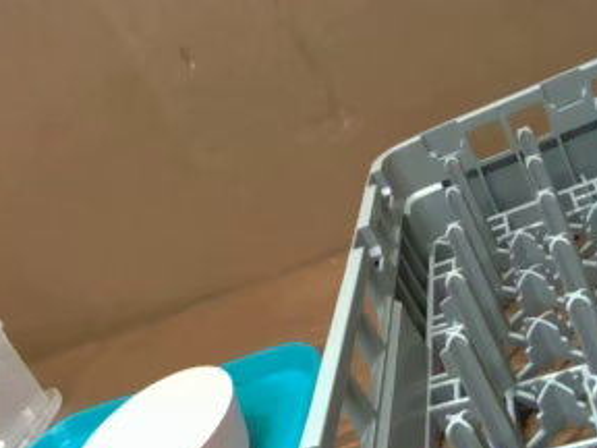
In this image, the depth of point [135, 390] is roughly 63.7 cm.
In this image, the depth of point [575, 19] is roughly 52.8 cm.
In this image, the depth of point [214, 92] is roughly 62.7 cm.
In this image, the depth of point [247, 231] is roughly 69.1 cm.
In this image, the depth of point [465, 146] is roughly 47.9 cm.
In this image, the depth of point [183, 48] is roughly 61.4 cm.
